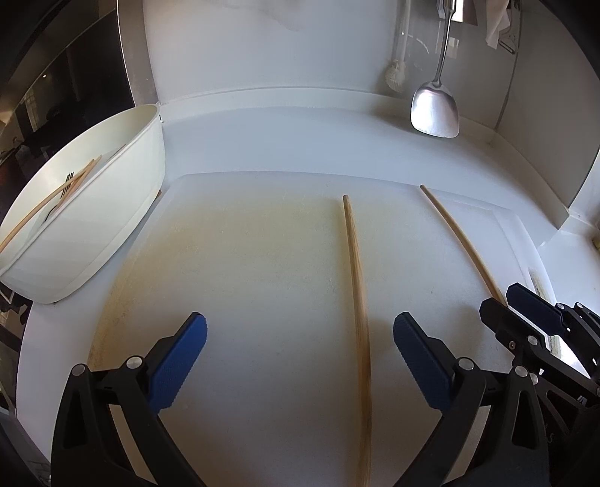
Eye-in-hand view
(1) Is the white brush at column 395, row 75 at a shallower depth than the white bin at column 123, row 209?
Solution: no
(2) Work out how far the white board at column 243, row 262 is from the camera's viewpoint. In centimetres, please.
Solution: approx. 14.1 cm
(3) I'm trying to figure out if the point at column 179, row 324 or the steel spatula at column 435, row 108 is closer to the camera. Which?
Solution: the point at column 179, row 324
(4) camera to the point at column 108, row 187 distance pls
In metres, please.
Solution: approx. 0.115 m
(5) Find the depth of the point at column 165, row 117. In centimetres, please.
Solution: approx. 35.8 cm
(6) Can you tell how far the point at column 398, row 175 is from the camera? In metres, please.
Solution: approx. 0.218 m
